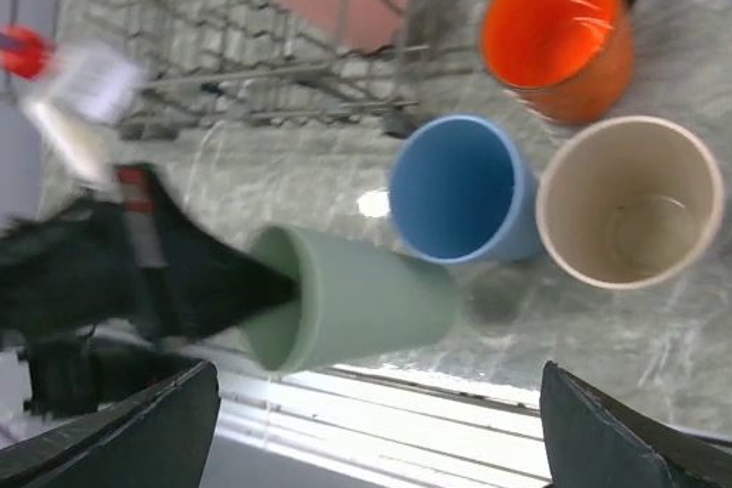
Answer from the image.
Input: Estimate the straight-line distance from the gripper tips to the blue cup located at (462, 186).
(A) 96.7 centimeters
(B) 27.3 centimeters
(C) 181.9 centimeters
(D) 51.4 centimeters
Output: B
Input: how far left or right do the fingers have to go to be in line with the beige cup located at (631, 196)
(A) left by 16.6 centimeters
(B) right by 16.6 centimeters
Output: B
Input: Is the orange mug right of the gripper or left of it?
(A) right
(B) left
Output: A
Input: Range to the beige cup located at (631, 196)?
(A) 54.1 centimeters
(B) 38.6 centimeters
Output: B
